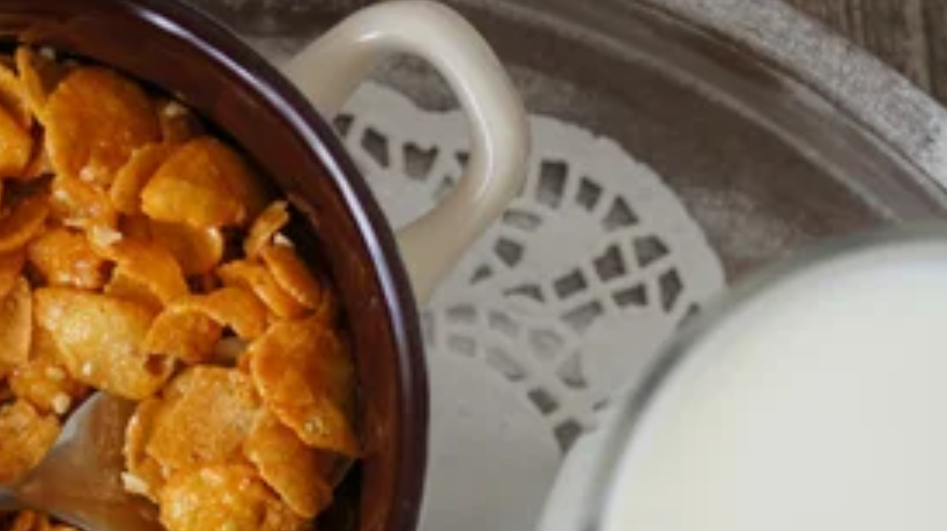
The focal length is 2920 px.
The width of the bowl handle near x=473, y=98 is 3 cm.
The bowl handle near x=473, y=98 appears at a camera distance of 40 cm.
